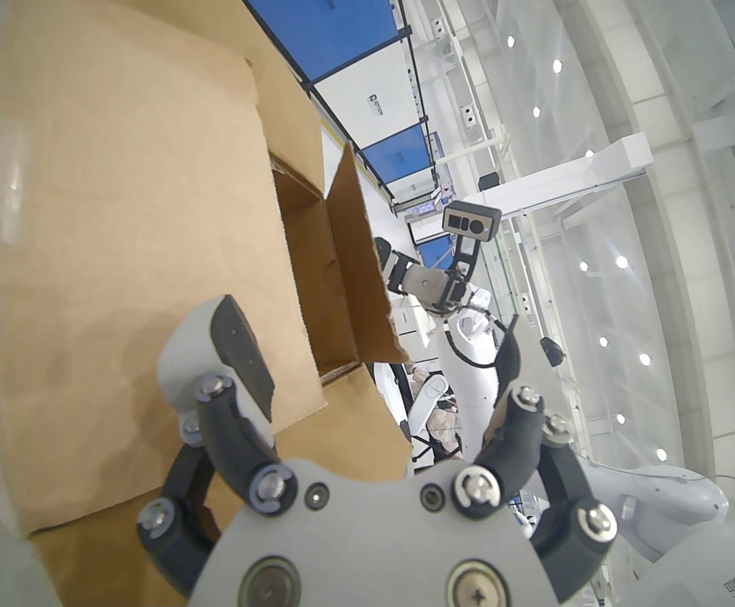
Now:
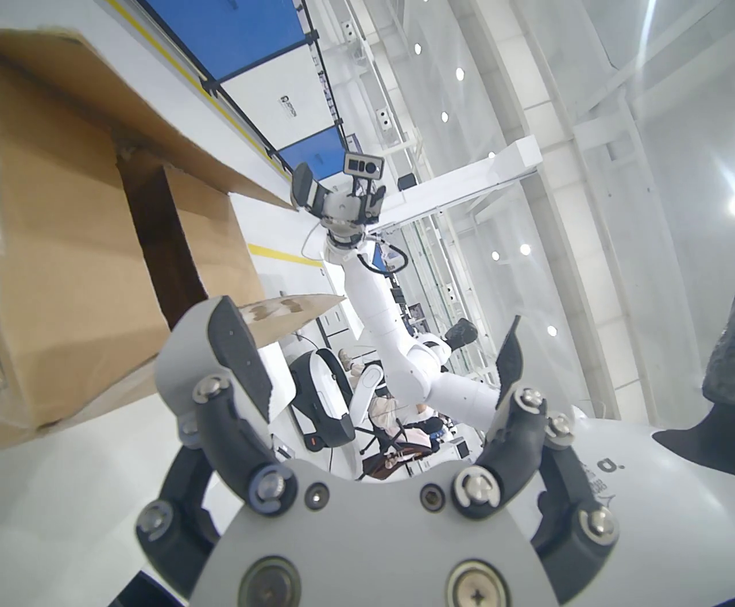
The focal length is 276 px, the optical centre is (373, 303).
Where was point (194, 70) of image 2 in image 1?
[292, 73]
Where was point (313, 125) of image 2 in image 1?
[398, 123]
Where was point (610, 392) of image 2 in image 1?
[708, 440]
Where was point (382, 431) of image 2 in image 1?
[438, 444]
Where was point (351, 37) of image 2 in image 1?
[440, 33]
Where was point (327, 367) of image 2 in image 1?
[391, 369]
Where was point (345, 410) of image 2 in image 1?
[404, 417]
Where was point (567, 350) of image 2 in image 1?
[662, 385]
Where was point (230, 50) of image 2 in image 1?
[323, 52]
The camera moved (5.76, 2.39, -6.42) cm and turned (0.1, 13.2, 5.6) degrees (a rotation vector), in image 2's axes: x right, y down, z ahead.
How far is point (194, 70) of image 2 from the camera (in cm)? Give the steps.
Same point in image 1: (292, 73)
Lens distortion: too large to triangulate
Depth by eye ≈ 225.3 cm
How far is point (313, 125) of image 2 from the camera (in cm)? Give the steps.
Same point in image 1: (398, 123)
Lens distortion: small
Corrected for the turn = (398, 123) rotated by (-0.1, -13.2, -5.6) degrees = (316, 123)
Shift in x = 316 − 313 = 3 px, too small to triangulate
Depth by eye ≈ 338.3 cm
